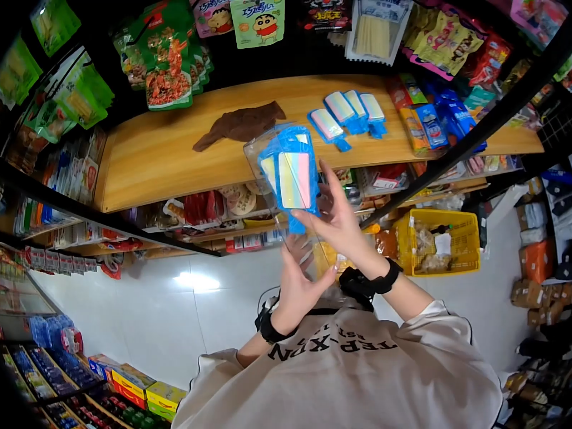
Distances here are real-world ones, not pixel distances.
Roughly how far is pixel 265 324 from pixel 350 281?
15.7cm

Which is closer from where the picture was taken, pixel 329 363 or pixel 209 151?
pixel 329 363

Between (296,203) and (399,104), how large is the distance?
40.7 centimetres

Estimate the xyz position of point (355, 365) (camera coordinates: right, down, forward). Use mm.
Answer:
(79, 182, 207)

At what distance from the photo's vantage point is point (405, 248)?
3.764 ft

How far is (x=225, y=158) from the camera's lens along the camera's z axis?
444mm

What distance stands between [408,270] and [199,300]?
4.168 ft

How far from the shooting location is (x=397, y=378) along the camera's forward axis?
170 millimetres

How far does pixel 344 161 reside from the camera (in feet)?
1.450

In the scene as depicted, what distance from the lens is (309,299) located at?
0.310 meters

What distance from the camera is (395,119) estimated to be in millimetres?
460

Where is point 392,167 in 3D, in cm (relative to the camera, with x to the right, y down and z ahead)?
(29.0, -12.8, 54.4)

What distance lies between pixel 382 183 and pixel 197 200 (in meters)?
0.499

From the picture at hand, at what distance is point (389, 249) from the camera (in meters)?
1.248

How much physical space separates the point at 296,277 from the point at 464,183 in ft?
3.487

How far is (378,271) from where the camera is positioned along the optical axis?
29.3cm

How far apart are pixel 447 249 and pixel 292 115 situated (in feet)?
4.883

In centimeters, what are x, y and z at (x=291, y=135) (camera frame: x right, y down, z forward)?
(0.7, -12.4, 32.8)

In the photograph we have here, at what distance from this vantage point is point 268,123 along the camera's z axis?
0.444 meters
